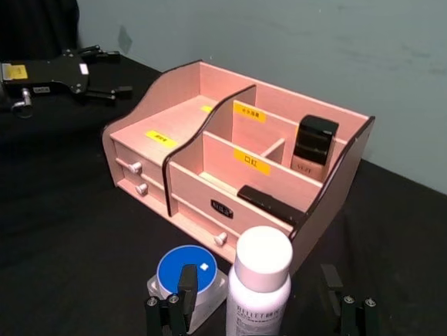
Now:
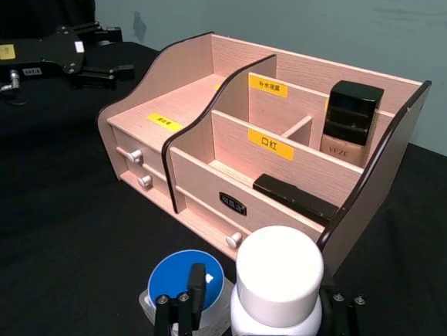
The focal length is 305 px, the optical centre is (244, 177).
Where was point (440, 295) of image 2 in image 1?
[379, 280]
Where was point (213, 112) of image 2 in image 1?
[204, 133]
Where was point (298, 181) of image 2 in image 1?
[273, 191]
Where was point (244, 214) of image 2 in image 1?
[231, 217]
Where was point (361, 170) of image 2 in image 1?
[320, 184]
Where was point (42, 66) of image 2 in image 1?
[50, 85]
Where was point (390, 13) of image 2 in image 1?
[349, 54]
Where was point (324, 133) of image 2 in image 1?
[294, 154]
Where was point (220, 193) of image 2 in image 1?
[212, 200]
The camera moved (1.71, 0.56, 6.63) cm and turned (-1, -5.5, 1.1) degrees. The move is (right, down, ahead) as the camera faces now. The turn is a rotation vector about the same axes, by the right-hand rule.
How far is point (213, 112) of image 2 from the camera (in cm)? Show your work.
In image 1: (204, 133)
Lens distortion: small
With the camera's turn undone = (204, 133) rotated by (1, 5.5, -1.1) degrees = (233, 128)
Parallax in x = 233 - 213 = 20 px
Pixels from centre = 233 - 244 = -11 px
Depth = (focal length * move right - pixels from centre * move ahead) / parallax = (305 * 1.71 - (-11) * 6.63) / 20 = (521.55 - (-72.93)) / 20 = 594.48 / 20 = 29.7 cm
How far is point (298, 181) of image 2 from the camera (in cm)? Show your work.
In image 1: (273, 191)
Lens distortion: small
With the camera's turn undone = (273, 191) rotated by (1, 5.5, -1.1) degrees = (303, 185)
Parallax in x = 303 - 298 = 5 px, too small to triangulate
Estimated depth ~ 26.9 cm
